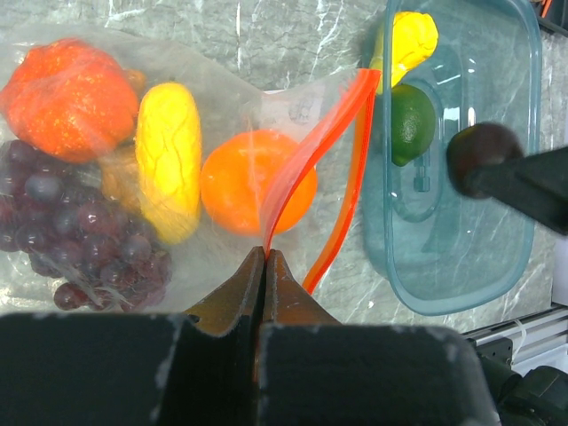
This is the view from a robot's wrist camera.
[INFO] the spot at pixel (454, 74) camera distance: 46 cm
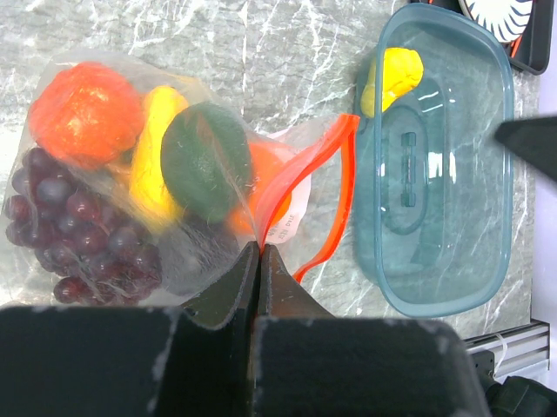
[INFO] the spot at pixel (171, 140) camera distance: 25 cm
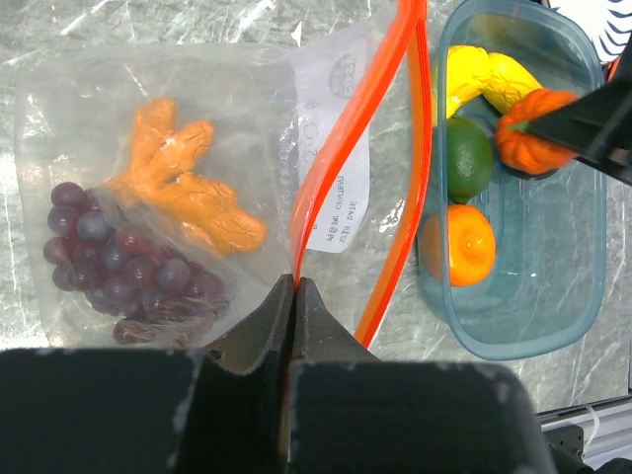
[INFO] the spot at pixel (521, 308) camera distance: 51 cm
